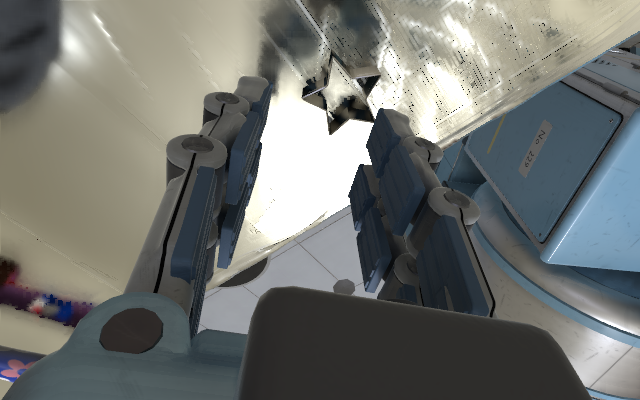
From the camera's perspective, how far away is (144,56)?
19.1cm

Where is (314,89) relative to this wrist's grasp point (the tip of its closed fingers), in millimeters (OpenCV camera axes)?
(0, -44, 41)

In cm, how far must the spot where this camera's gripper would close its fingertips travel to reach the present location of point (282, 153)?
8.0

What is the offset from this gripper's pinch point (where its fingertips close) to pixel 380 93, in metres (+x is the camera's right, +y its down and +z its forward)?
(0.036, -0.046, 0.055)

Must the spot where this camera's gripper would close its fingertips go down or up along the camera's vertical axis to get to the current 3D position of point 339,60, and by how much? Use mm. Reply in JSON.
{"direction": "up", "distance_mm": 57}

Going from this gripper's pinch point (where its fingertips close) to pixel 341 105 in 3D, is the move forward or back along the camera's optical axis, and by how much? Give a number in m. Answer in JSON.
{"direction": "forward", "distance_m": 0.059}

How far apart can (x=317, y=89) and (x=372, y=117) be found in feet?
0.12

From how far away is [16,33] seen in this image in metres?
0.18

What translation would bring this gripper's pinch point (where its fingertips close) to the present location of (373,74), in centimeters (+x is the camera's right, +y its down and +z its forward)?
(2.9, -4.9, 3.4)

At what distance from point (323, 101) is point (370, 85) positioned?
0.03m

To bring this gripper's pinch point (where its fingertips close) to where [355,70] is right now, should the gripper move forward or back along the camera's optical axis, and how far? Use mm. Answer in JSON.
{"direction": "forward", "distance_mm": 44}

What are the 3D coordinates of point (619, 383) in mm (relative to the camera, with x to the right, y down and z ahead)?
(440, 269, 536)

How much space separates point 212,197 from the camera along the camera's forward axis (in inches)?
3.30

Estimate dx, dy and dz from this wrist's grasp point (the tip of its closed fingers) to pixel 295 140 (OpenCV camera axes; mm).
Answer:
(-12, -22, 71)

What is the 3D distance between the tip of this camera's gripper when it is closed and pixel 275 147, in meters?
0.08

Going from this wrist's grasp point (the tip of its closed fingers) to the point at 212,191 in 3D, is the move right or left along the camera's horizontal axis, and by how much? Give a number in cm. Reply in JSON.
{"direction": "left", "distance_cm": 2.2}

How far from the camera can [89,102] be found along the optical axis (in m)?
0.20

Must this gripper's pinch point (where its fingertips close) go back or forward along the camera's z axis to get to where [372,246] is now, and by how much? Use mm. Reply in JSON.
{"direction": "back", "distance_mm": 18}

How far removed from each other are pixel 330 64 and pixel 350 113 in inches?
1.22

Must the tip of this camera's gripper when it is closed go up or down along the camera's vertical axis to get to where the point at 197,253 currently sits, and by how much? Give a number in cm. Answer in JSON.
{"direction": "down", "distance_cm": 2.4}
